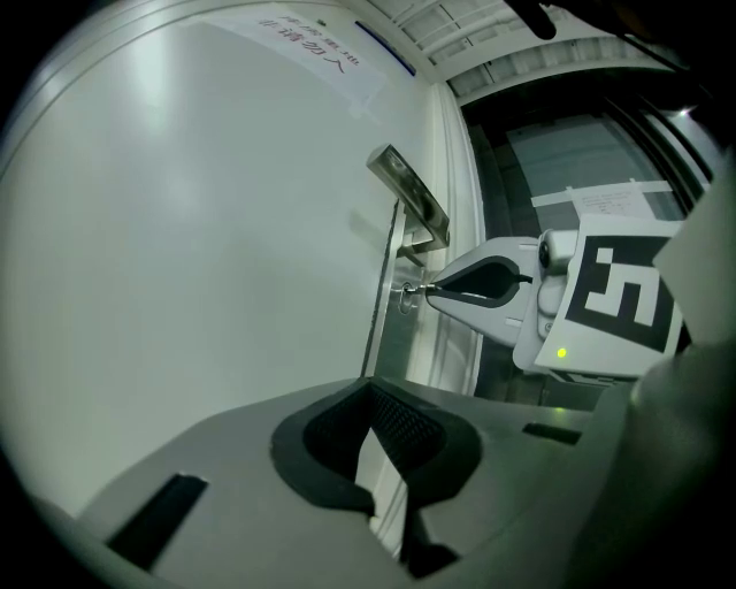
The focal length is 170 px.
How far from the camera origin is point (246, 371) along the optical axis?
10.1cm

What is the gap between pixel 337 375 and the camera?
5.93 inches

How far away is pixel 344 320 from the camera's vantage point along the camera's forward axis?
15.9 centimetres

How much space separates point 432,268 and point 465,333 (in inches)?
4.60

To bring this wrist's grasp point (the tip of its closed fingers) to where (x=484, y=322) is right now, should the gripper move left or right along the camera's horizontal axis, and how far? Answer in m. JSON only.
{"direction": "right", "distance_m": 0.088}

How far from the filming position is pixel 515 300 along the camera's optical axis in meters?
0.115

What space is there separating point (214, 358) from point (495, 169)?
0.901m

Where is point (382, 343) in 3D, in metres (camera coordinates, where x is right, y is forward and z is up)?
(0.014, 0.181, -0.053)

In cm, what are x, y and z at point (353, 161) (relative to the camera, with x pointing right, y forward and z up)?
(-1.8, 17.1, 15.2)

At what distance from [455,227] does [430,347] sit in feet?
0.684

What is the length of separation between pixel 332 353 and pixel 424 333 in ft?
0.424

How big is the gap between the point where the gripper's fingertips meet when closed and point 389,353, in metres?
0.079

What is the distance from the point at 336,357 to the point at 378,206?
0.569ft

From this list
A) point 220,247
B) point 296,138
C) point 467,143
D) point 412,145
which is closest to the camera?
point 220,247

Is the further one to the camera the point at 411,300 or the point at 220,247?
the point at 411,300

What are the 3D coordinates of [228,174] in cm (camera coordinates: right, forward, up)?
(-10.4, 9.2, 8.8)

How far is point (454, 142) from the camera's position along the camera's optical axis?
347 millimetres

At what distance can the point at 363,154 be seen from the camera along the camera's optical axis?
18.2cm

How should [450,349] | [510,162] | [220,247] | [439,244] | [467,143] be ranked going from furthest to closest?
[510,162] → [467,143] → [450,349] → [439,244] → [220,247]

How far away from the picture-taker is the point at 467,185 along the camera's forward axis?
324mm

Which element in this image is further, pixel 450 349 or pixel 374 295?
pixel 450 349

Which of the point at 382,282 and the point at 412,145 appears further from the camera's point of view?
the point at 412,145

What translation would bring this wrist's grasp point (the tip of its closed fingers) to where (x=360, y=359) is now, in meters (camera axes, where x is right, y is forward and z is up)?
(-0.017, 0.060, -0.014)

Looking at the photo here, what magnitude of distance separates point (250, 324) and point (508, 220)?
2.190 feet

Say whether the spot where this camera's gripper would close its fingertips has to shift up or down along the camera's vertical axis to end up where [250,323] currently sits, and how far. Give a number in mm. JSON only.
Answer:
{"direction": "up", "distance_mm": 32}

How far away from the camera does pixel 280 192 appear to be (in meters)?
0.120

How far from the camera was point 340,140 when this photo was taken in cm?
16.0
